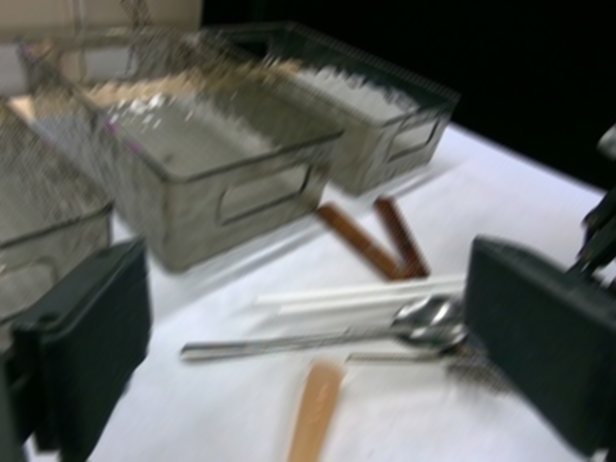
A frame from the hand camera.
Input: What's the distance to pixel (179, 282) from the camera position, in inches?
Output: 10.7 inches
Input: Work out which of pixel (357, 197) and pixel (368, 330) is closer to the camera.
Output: pixel (368, 330)
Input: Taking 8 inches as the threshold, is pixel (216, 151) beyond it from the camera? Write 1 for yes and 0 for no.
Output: 1
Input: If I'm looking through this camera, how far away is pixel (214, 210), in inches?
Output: 10.4 inches
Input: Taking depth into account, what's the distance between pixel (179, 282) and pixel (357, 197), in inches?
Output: 7.7 inches
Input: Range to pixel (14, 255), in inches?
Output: 6.7 inches
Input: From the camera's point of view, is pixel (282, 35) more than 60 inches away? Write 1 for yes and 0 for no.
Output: 0
